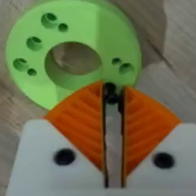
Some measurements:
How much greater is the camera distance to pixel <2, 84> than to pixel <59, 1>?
6.1 cm

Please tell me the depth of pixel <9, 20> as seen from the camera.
19.4 cm

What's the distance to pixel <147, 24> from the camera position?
19.1 cm

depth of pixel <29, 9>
17.5 cm

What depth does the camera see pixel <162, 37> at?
19.6 cm

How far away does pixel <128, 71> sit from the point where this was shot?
18.8 cm

